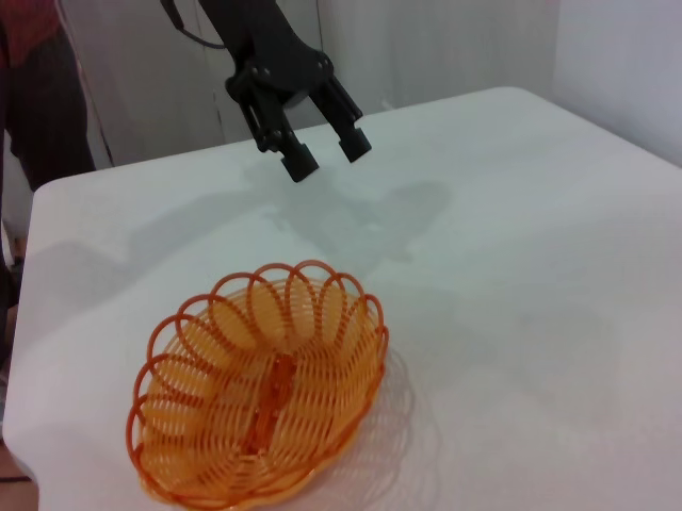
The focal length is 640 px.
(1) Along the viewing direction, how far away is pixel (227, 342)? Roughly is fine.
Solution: Roughly 0.45 m
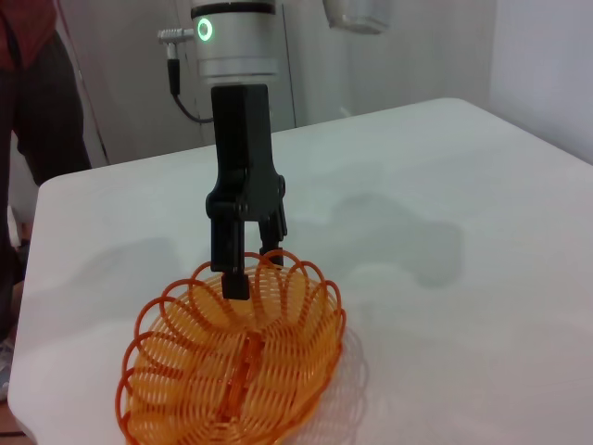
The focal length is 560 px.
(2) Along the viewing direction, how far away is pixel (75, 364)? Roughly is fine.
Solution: Roughly 0.43 m
